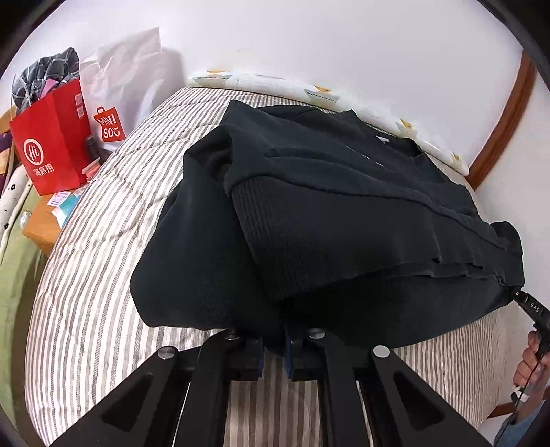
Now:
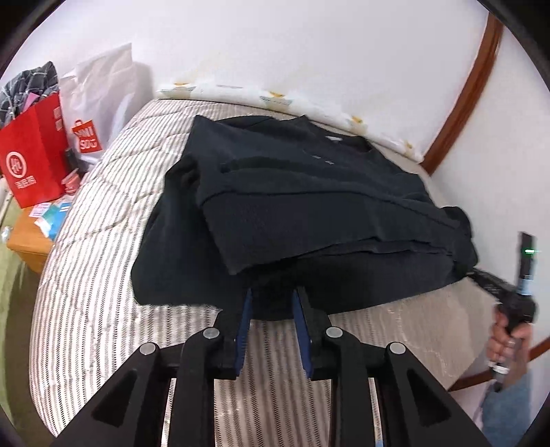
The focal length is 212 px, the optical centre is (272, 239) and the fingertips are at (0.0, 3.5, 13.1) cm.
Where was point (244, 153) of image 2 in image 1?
[285, 143]
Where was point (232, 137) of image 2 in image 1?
[272, 125]
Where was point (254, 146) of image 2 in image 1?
[297, 138]
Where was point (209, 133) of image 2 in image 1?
[246, 119]
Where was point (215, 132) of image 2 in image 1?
[252, 119]
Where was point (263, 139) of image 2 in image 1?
[306, 131]
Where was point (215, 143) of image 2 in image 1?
[252, 130]
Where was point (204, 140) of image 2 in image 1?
[240, 124]
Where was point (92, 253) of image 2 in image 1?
[93, 267]
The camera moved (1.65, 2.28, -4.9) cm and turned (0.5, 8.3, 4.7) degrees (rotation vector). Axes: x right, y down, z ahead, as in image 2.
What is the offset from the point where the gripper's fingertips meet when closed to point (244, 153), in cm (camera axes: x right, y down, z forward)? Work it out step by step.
Same point in image 1: (285, 143)
Lens distortion: small
Corrected for the turn = (285, 143) rotated by (-0.5, -8.3, -4.7) degrees = (246, 145)
Parallax in y = 145 − 153 = -8 px, too small to triangulate
Depth by eye ≈ 26.6 cm
Right of the camera ≈ -3.9 cm
Down from the camera ≈ -11.6 cm
From the fingertips = (right, down, depth) − fingertips = (-3.9, -11.6, 26.6) − (0.0, 3.5, 13.1) = (-3.9, -15.1, 13.5) cm
Between the fingers? no
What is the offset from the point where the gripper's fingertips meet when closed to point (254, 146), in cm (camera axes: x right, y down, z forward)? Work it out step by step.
Same point in image 1: (297, 138)
Lens distortion: small
Corrected for the turn = (297, 138) rotated by (-0.5, -8.3, -4.7) degrees = (258, 140)
Parallax in y = 140 − 146 = -6 px, too small to triangulate
Depth by eye ≈ 28.4 cm
Right of the camera ≈ -2.6 cm
Down from the camera ≈ -13.4 cm
From the fingertips = (right, down, depth) − fingertips = (-2.6, -13.4, 28.4) − (0.0, 3.5, 13.1) = (-2.6, -16.9, 15.3) cm
Between the fingers? no
